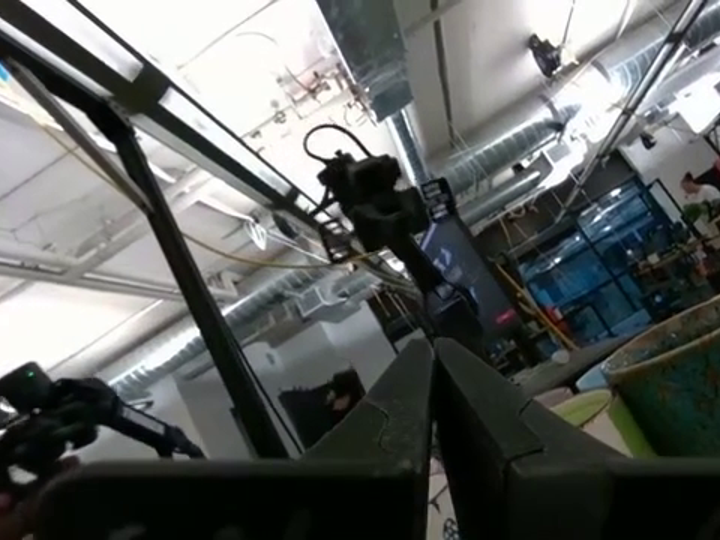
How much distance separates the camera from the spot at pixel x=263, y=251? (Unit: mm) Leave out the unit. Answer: 4823
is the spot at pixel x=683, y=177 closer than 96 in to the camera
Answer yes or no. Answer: no
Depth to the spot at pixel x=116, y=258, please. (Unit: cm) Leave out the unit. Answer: 379.2
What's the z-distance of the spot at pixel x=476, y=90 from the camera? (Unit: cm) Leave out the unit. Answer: 435.0
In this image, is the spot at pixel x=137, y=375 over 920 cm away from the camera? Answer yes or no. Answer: no
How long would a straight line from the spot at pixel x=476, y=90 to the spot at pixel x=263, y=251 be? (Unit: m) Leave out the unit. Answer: 2.502
